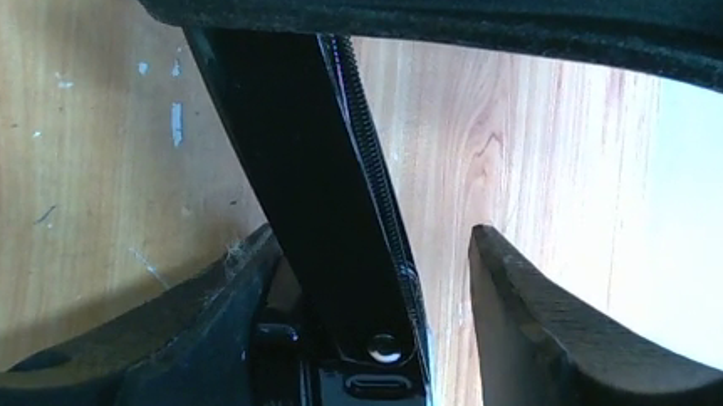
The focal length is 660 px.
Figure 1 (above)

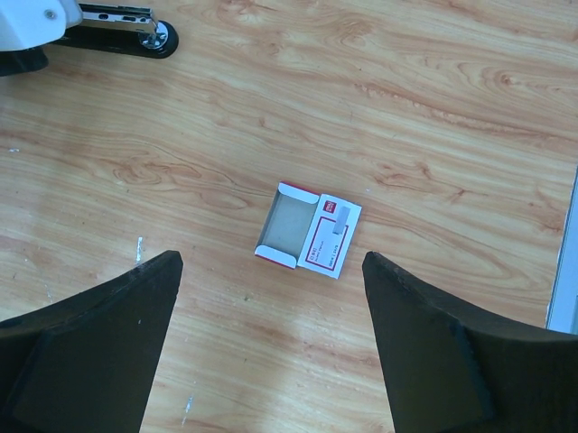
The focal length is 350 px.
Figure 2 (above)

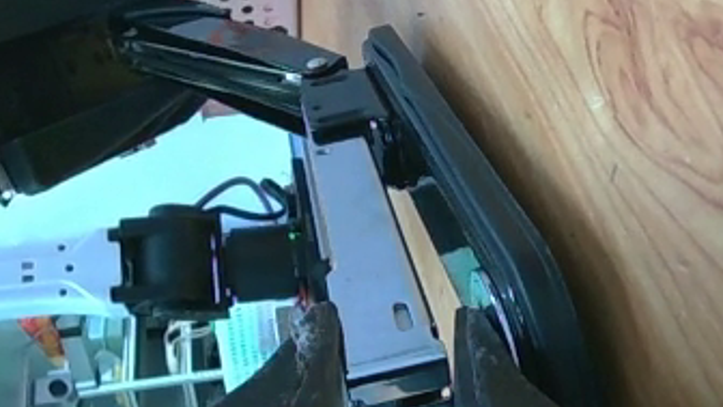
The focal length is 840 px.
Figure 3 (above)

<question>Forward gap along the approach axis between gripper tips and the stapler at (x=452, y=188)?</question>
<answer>3.1 cm</answer>
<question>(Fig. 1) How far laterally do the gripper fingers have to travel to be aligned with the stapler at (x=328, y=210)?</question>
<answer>left 0.6 cm</answer>
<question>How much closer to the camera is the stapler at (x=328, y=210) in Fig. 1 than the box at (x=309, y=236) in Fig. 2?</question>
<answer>20.9 cm</answer>
